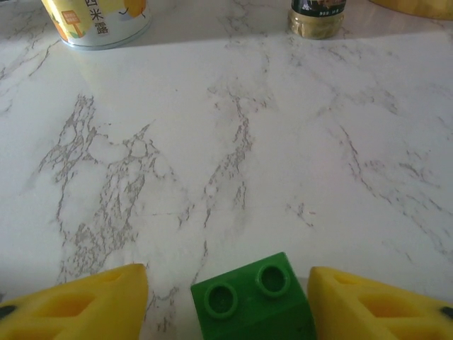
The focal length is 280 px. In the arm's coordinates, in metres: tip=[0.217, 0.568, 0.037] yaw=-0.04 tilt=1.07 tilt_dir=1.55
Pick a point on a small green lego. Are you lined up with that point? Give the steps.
Small green lego: pixel (252, 301)
Where the gripper would land if lowered straight down: (228, 279)
Offset right in the image ~ 0.007 m
Offset up in the image ~ -0.010 m
Image right, in the arm's axes = (cos(yaw), sin(yaw)) = (cos(-0.04), sin(-0.04)) = (0.999, -0.040)
Image up, in the arm's axes = (-sin(yaw), cos(yaw)) = (0.040, 0.999)
Move = offset right * image right + offset up * image up = 0.007 * (0.999, -0.040) + (-0.010) * (0.040, 0.999) = (0.007, -0.010) m
New position = tip + move = (0.217, 0.568) + (0.007, -0.010) = (0.224, 0.558) m
Length of the move = sqrt(0.007**2 + (-0.010)**2) = 0.012 m
Lined up (within 0.02 m)? 0.012 < 0.02, so yes
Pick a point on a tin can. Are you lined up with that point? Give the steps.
Tin can: pixel (96, 21)
Where the gripper would land if lowered straight down: (228, 279)
Offset right in the image ~ -0.093 m
Offset up in the image ~ 0.171 m
Image right, in the arm's axes = (cos(yaw), sin(yaw)) = (cos(-0.04), sin(-0.04)) = (0.999, -0.040)
Image up, in the arm's axes = (-sin(yaw), cos(yaw)) = (0.040, 0.999)
Move = offset right * image right + offset up * image up = -0.093 * (0.999, -0.040) + 0.171 * (0.040, 0.999) = (-0.086, 0.175) m
New position = tip + move = (0.217, 0.568) + (-0.086, 0.175) = (0.131, 0.743) m
Length of the move = sqrt((-0.086)**2 + 0.175**2) = 0.195 m
Lined up (within 0.02 m)? 0.195 >= 0.02, so no
